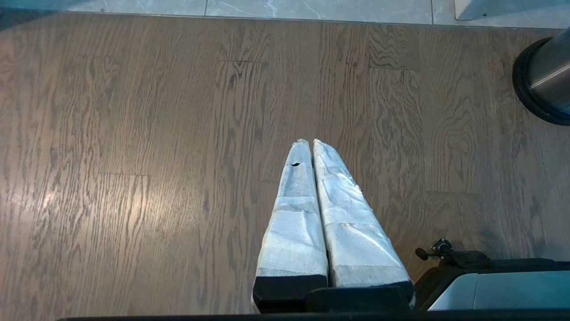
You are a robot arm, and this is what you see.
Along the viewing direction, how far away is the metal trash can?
about 674 millimeters
